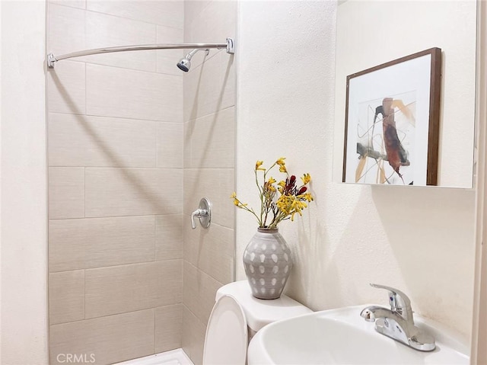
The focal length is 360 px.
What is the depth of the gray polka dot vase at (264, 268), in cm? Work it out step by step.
Edges: (267, 229), (267, 299)
Actual size ≈ 21.6 cm
Size in pixels = 299 − 229 = 70 px
Depth = focal length × actual size / size in pixels = 360 × 21.6 / 70 = 111.1 cm
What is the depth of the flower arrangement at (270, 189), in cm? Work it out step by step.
Edges: (305, 172), (263, 229)
Actual size ≈ 22.2 cm
Size in pixels = √((305 − 263)² + (229 − 172)²) = 71 px
Depth = focal length × actual size / size in pixels = 360 × 22.2 / 71 = 112.6 cm
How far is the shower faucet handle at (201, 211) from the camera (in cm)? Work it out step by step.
Edges: (203, 197), (204, 228)
Actual size ≈ 15.6 cm
Size in pixels = √((204 − 203)² + (228 − 197)²) = 31 px
Depth = focal length × actual size / size in pixels = 360 × 15.6 / 31 = 181.2 cm
